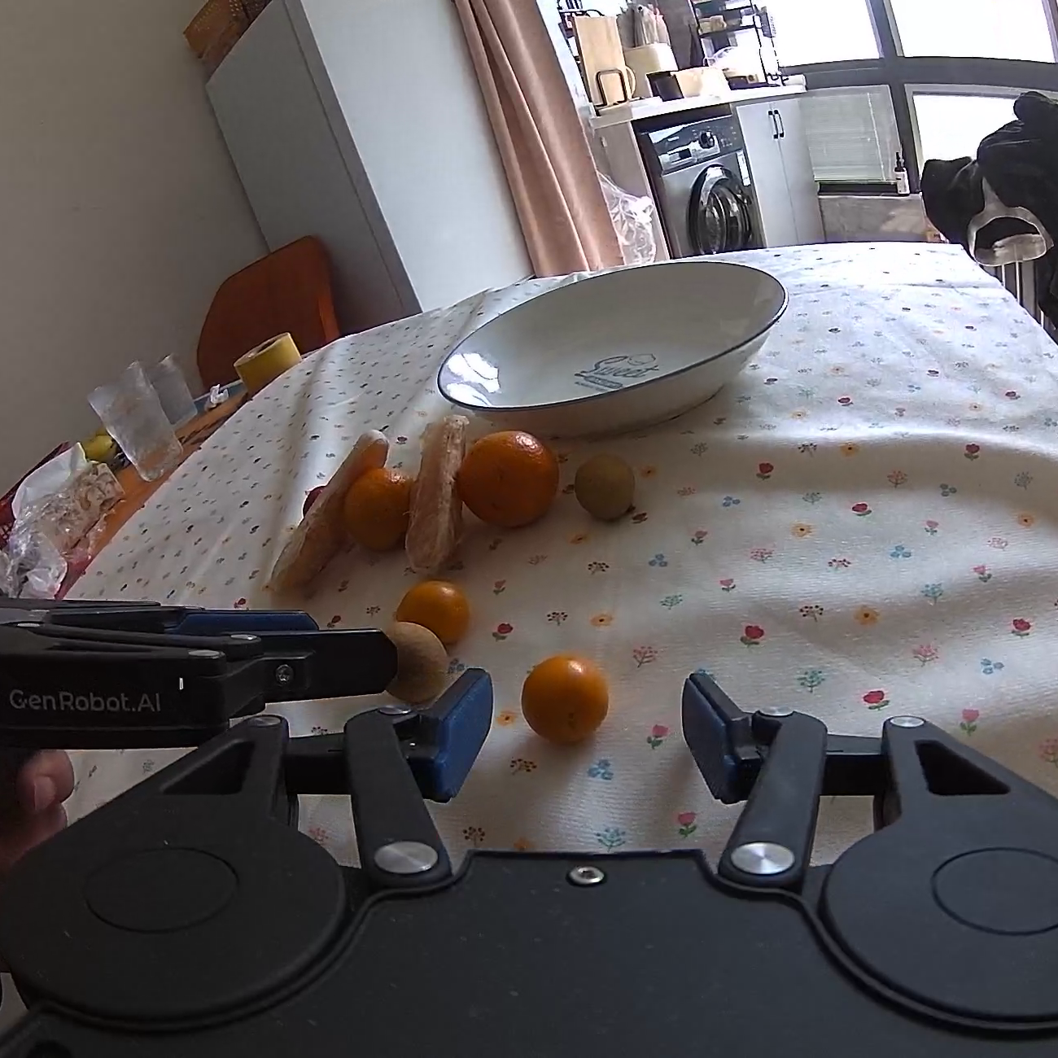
Looking at the picture, what's the actual width of the small orange at pixel x=507, y=479? Reply in plain English.
Answer: A gripper closing on the small orange at pixel x=507, y=479 needs an opening of about 4.1 centimetres.
What's the camera's distance to the white bowl? Reply in plain English.
Answer: In this image, the depth of the white bowl is roughly 37.6 centimetres.
Checking: how far is the white bowl at pixel x=629, y=347 from the small orange at pixel x=507, y=479? Reply in plain English.
Answer: The straight-line distance between the white bowl at pixel x=629, y=347 and the small orange at pixel x=507, y=479 is 17.4 centimetres.
